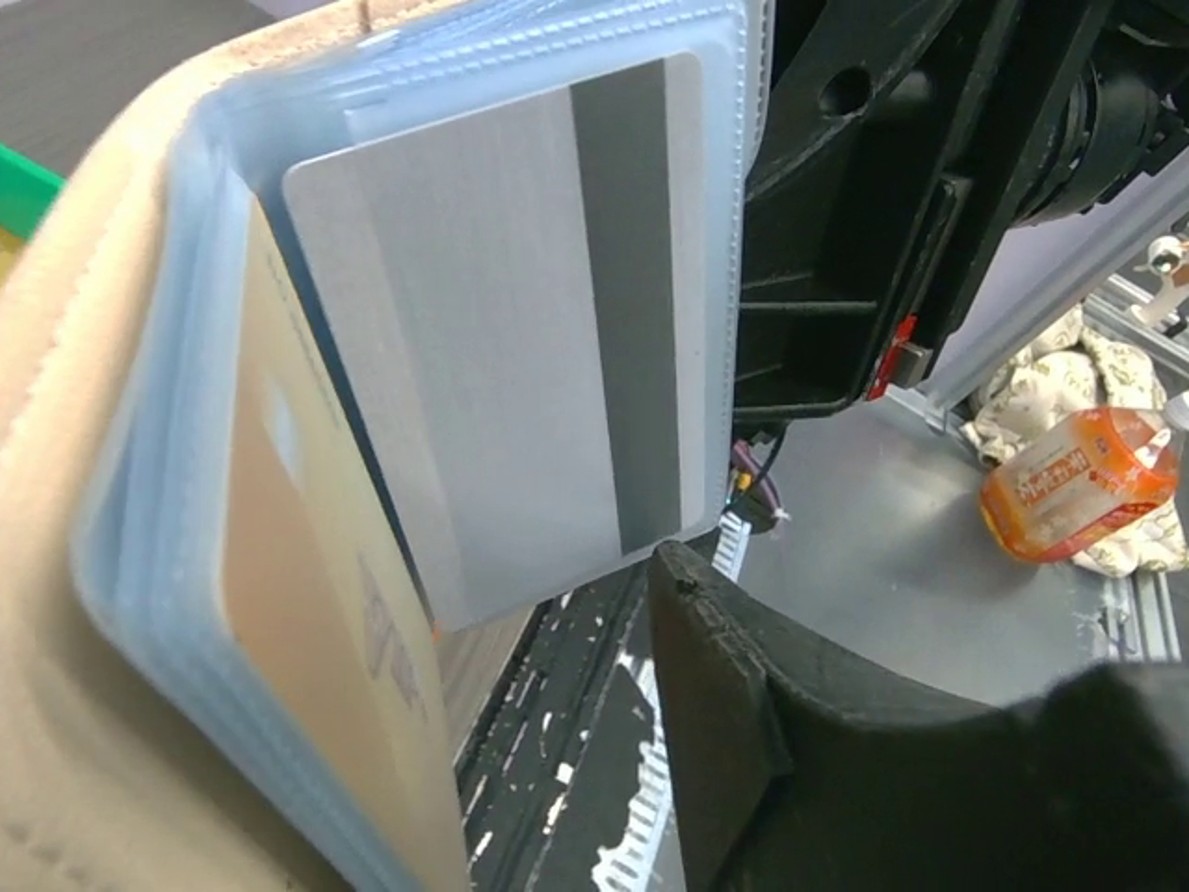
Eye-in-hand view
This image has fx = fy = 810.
Prompt: please estimate depth for the grey card
No need to be exact. Spell it out.
Response: Four inches

Prompt: Does the grey card measure less than 3 inches from side to side? Return a boolean.
Response: True

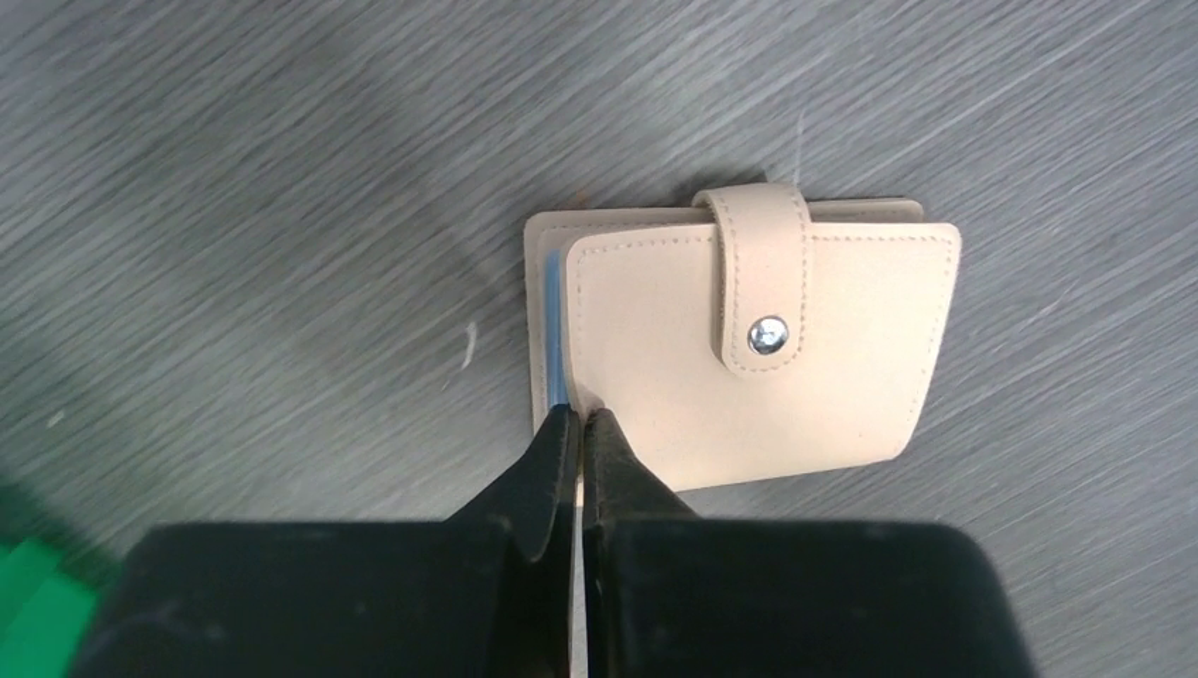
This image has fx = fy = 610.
Prompt: please estimate depth for the tan card holder
No need to be exact. Spell it out.
Response: Five inches

Prompt: Does the tan card holder measure less than 5.9 inches from side to side? Return a boolean.
Response: True

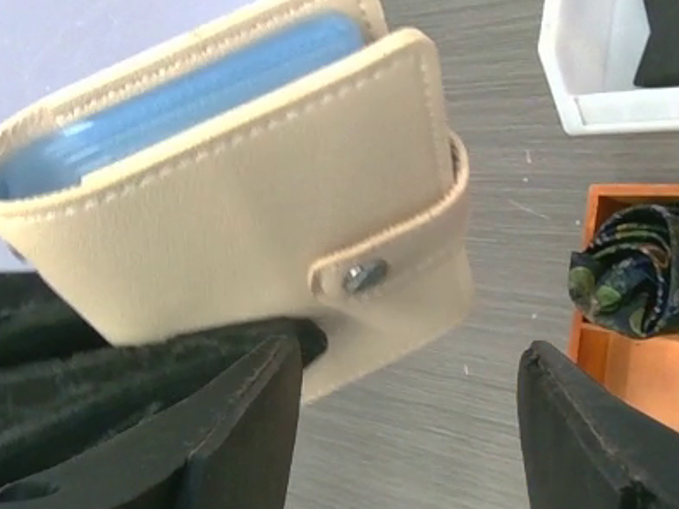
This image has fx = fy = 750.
Prompt: please estimate depth for the card holder located at x=284, y=210
No need to be exact. Spell it out.
Response: Five inches

Prompt: Does the card holder located at x=284, y=210 measure less than 2 inches from side to side? Return a boolean.
Response: False

